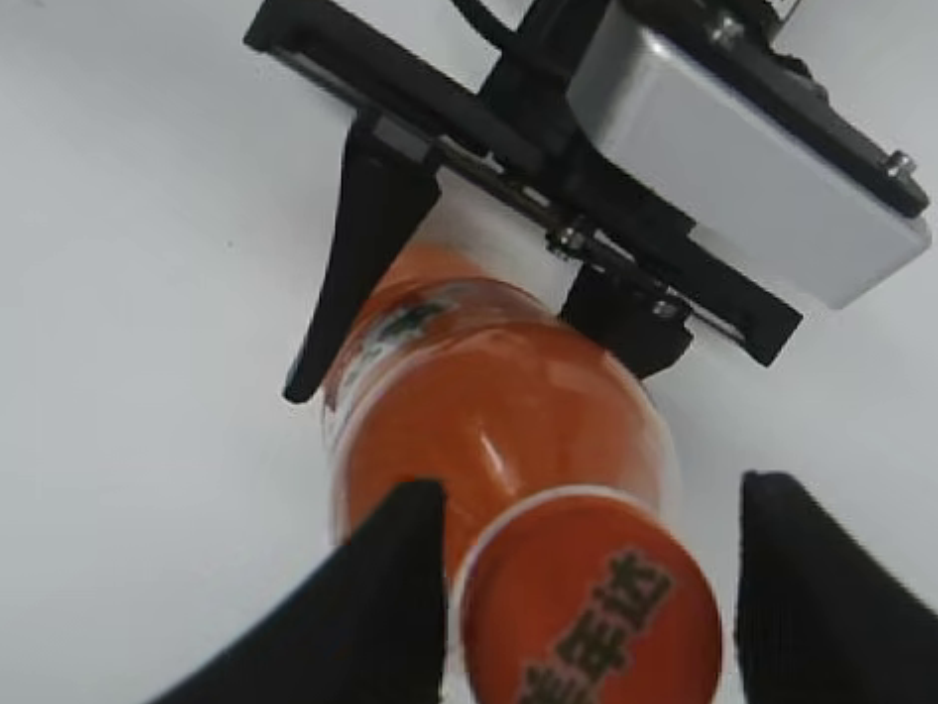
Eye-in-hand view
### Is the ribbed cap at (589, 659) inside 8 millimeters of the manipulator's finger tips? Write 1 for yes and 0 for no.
0

